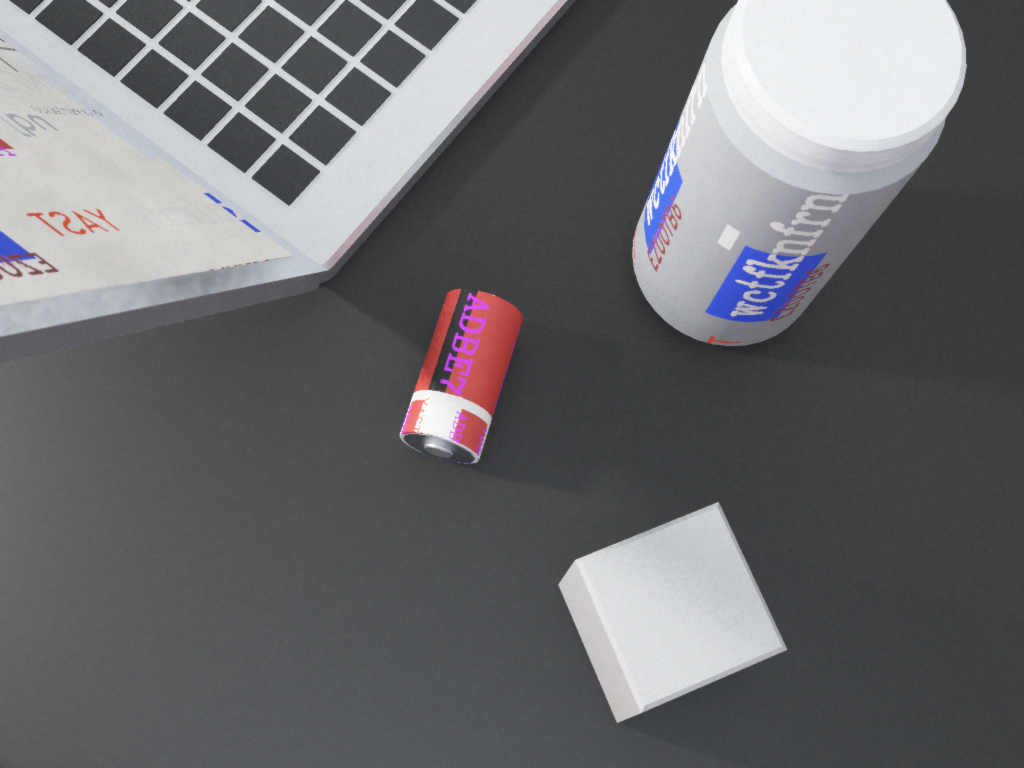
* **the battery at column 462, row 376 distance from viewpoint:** 40.9 centimeters
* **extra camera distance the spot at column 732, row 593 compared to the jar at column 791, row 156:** 4.9 centimeters
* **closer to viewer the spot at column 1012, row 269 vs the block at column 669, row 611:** The block at column 669, row 611
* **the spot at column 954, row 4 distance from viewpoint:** 49.6 centimeters
